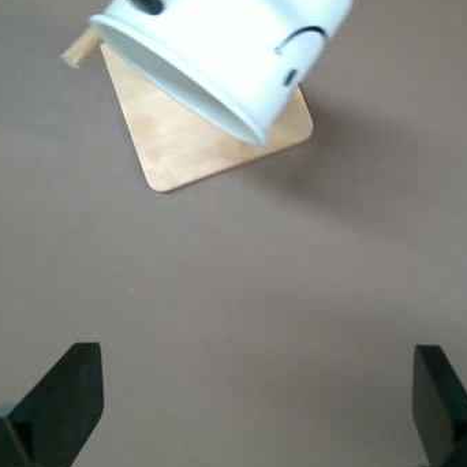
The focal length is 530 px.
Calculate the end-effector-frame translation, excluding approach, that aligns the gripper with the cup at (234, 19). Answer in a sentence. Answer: The move is 0.012 m to the left and 0.119 m up.
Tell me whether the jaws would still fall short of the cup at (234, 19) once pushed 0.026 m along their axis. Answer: Yes
